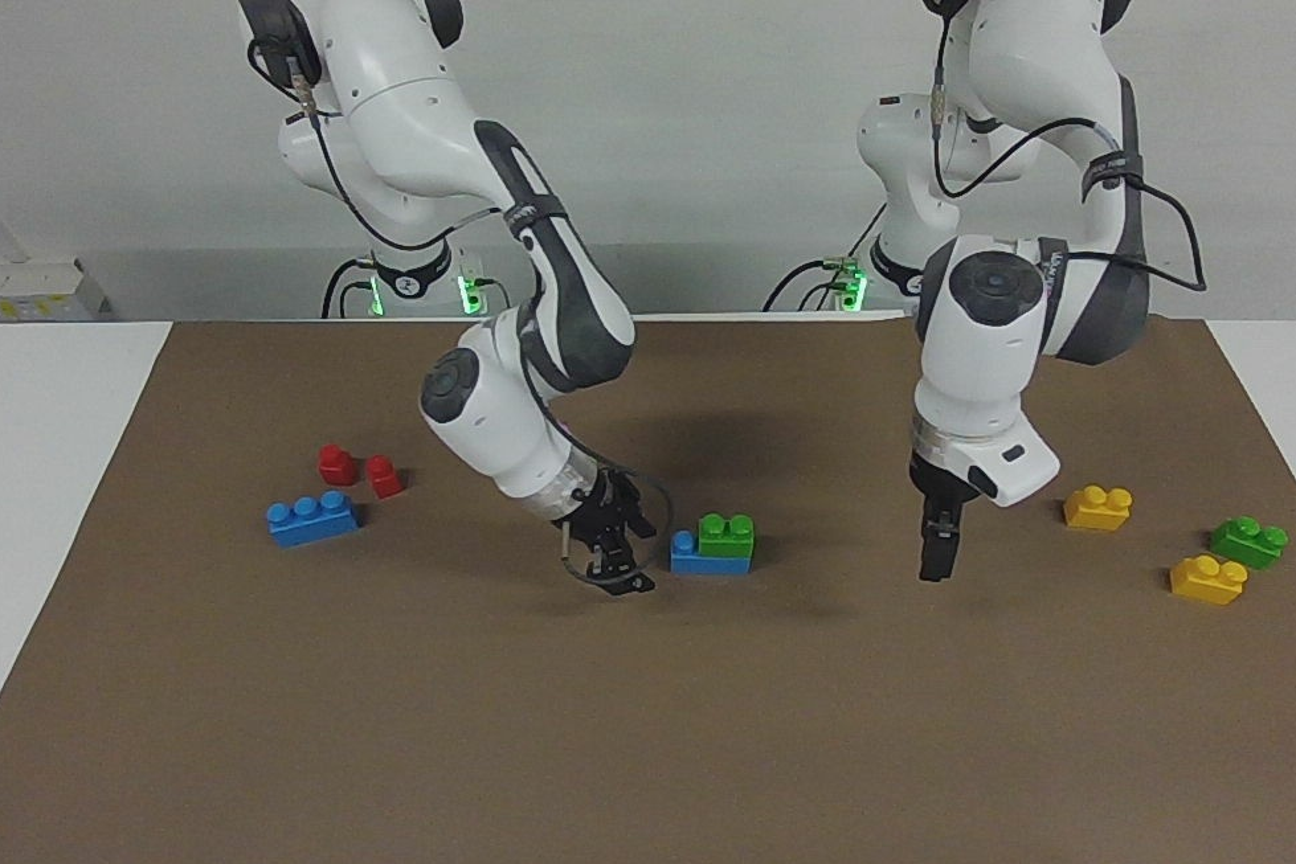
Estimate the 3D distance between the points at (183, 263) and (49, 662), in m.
1.280
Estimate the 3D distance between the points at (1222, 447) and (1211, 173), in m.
1.057
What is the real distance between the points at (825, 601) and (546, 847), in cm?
41.2
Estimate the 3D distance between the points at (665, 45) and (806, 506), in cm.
100.7
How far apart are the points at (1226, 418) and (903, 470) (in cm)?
48.6
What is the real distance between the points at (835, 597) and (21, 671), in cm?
92.2
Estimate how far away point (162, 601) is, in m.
0.953
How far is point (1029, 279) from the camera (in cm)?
60.6
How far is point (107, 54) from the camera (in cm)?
149.4
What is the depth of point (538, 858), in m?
0.803
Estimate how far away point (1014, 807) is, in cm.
83.6
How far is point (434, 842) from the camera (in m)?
0.808
